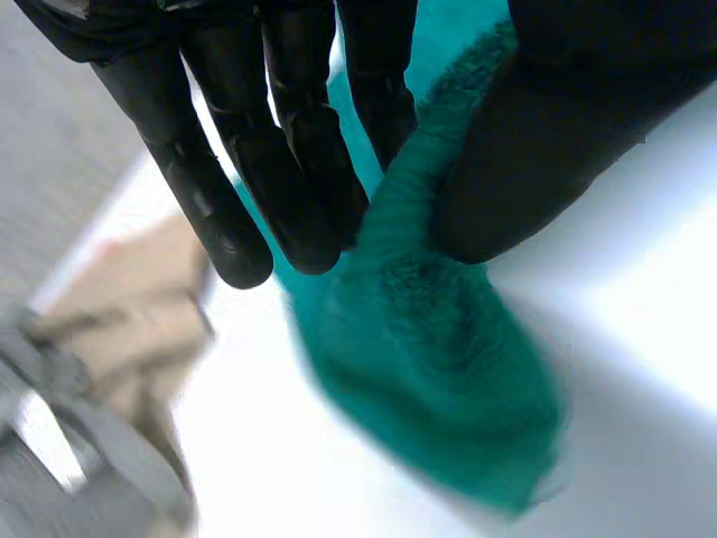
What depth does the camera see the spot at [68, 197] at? 62.0 cm.
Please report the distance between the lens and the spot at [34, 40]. 54.6 cm.
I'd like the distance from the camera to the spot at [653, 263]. 18.2 cm.
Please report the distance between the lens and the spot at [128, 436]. 27.1 cm.
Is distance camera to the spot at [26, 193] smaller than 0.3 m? Nope.
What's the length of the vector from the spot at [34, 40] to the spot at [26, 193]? 19.3 cm.
